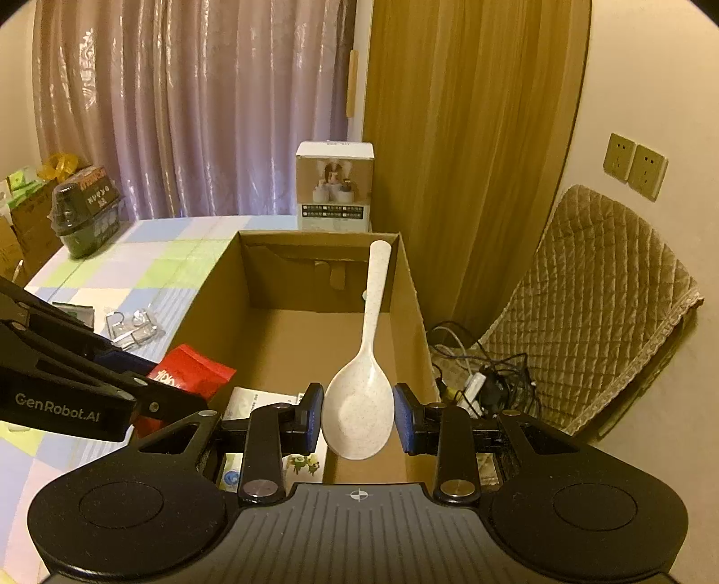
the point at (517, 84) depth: 55.4 centimeters.
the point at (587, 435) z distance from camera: 57.5 centimeters.
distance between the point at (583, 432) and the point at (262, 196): 162.6 centimeters.
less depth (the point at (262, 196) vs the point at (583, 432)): The point at (583, 432).
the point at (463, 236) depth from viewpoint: 80.8 centimeters.
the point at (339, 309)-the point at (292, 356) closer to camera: The point at (292, 356).
